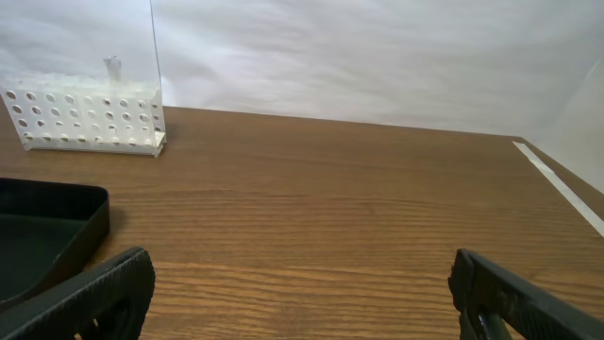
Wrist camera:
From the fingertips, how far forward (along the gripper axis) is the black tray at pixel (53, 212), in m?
0.159 meters
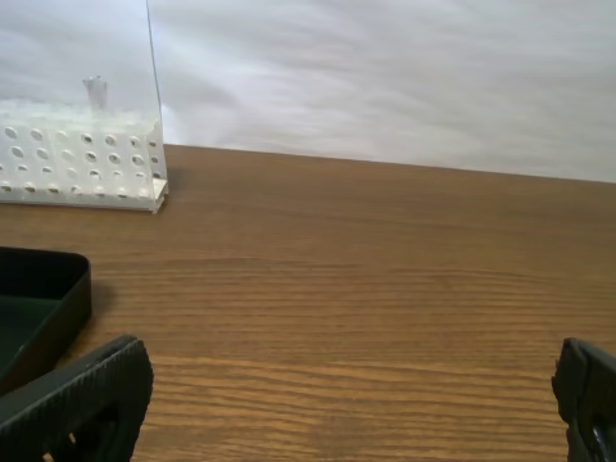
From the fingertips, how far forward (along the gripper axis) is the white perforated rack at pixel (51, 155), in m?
0.300 meters
